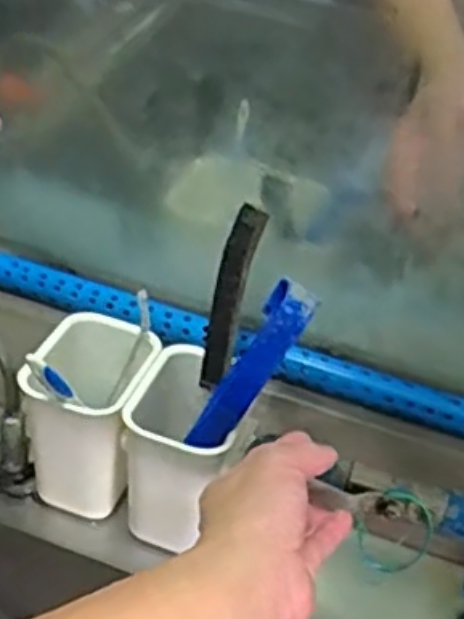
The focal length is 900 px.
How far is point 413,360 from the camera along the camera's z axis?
0.632 metres

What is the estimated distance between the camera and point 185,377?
1.953ft

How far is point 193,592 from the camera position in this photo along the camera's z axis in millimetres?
351

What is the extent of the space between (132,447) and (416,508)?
0.178m

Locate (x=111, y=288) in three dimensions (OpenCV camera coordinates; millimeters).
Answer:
(-91, -15, 677)

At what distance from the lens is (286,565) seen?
37.8 cm

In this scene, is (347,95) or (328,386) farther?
(328,386)

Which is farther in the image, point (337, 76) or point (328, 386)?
point (328, 386)

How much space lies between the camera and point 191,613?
1.137 ft

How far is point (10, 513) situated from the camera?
2.041ft

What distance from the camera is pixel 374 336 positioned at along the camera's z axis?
0.628m

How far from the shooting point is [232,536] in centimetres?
37.5

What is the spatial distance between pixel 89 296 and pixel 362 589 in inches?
11.40

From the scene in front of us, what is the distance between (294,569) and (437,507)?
0.162m

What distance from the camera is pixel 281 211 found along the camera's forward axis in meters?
0.613

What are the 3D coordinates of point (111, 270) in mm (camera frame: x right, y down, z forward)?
(-93, -29, 697)

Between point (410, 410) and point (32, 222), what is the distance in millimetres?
323

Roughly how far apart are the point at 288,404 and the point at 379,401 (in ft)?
0.215

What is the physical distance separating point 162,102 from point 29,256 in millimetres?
197

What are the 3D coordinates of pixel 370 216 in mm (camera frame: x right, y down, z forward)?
(90, -60, 595)
